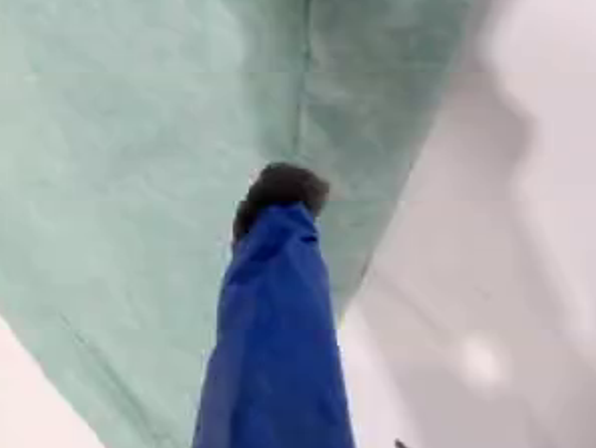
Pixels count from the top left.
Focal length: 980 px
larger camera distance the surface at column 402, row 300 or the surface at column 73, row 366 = The surface at column 73, row 366.
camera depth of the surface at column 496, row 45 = 23.6 centimetres.
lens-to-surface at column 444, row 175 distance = 24.9 centimetres.
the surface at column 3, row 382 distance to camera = 33.7 centimetres.
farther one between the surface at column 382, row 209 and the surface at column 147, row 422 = The surface at column 147, row 422.
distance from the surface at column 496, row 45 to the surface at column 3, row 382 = 20.5 centimetres.
